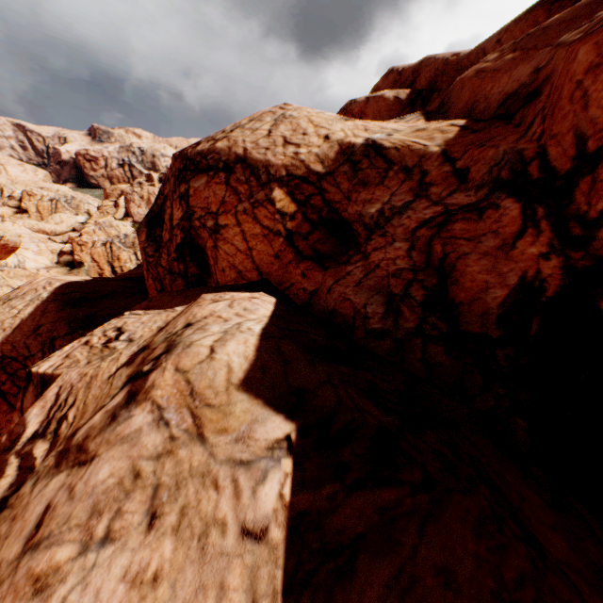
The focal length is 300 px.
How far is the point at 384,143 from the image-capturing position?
9008 mm

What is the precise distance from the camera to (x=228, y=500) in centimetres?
411

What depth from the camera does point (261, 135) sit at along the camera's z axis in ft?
34.9

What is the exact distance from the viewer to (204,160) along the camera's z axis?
10930 millimetres

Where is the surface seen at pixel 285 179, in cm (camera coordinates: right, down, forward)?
(-52, -384, 948)

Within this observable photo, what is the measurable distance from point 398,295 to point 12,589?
26.8 feet

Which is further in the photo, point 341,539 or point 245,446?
point 245,446

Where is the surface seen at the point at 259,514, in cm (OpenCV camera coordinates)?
(-55, 278, 393)

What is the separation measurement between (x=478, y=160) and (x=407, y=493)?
25.2ft

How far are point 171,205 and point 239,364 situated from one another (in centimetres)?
891

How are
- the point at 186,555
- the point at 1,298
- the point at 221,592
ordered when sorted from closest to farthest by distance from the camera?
the point at 221,592 < the point at 186,555 < the point at 1,298

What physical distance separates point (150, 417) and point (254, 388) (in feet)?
6.11

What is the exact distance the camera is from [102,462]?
4.79m

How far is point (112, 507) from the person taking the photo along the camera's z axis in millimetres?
4234

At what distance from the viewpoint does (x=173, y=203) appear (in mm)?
11805

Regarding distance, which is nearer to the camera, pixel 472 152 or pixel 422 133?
pixel 472 152

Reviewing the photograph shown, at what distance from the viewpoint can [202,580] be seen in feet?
11.5

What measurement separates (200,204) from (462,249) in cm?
861

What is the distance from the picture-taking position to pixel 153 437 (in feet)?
16.2

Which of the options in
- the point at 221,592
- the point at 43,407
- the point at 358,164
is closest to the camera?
the point at 221,592

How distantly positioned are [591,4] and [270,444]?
15184mm

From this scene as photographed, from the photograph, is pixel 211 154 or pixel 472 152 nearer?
pixel 472 152

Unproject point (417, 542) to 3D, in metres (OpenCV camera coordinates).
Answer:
(1.40, 2.91, 3.64)
